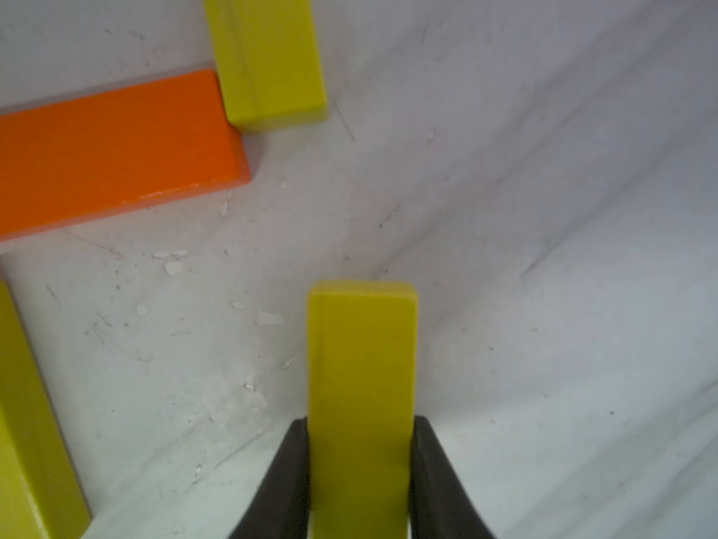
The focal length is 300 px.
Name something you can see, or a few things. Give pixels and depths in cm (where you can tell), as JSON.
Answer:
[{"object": "orange block", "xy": [79, 158], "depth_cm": 8.3}, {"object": "yellow block", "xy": [362, 354]}]

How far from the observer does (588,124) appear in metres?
0.10

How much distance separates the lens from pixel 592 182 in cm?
10.8

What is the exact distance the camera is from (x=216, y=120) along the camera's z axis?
0.09 meters

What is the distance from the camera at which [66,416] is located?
10.7 centimetres

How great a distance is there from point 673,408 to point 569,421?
4.3 cm

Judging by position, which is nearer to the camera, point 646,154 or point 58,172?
point 58,172

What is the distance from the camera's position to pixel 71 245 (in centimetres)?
9.9

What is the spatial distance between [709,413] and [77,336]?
24.1 centimetres

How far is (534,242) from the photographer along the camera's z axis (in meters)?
0.11

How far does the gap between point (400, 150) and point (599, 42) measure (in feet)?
0.25

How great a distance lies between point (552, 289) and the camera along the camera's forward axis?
112mm

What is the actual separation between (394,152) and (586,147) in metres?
0.07

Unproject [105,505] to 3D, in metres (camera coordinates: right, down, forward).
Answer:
(-0.095, 0.082, 0.113)

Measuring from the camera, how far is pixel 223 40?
83 millimetres

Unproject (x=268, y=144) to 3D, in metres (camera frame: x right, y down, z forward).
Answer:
(-0.030, -0.038, 0.099)

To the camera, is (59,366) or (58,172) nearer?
(58,172)

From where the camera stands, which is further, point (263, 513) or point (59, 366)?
point (59, 366)
